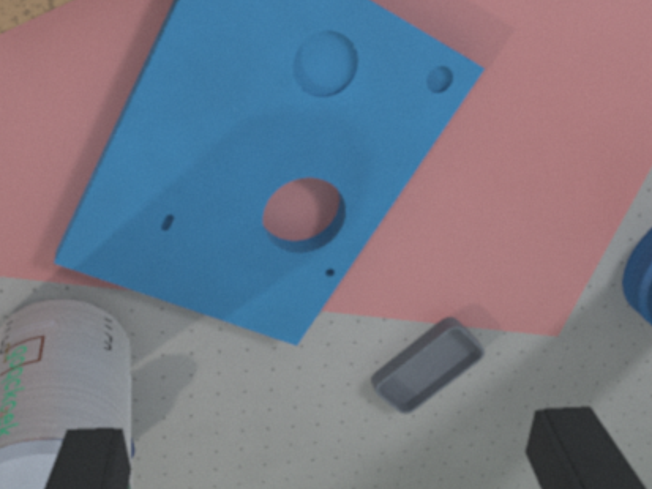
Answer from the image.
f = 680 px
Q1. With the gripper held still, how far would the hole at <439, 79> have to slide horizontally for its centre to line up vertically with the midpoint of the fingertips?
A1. 11 centimeters

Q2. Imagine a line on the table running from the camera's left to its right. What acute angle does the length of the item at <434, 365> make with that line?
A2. 40 deg

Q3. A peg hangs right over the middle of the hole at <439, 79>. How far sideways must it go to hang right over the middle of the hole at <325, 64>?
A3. 6 centimeters

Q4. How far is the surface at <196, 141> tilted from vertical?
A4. 90 deg

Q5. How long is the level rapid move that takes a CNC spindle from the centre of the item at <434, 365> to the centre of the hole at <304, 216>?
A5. 15 centimeters

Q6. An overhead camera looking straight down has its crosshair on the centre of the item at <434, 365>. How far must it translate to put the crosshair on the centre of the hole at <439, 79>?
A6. 19 centimeters

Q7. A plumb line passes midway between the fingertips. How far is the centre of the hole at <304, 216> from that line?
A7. 9 centimeters

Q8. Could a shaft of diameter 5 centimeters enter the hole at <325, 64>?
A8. no

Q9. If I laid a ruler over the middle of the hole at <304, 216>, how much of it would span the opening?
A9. 4 centimeters

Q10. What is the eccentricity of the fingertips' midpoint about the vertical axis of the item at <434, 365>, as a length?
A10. 24 centimeters

